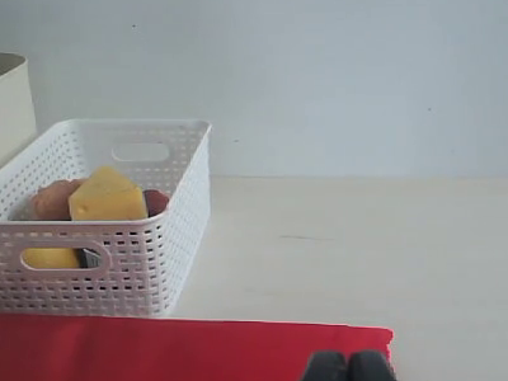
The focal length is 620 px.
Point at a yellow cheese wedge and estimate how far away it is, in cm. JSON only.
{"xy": [107, 196], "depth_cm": 46.5}
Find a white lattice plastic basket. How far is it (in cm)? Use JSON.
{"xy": [137, 278], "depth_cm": 44.5}
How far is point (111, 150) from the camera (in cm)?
61.7
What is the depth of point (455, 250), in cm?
56.4
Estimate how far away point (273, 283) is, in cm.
51.5
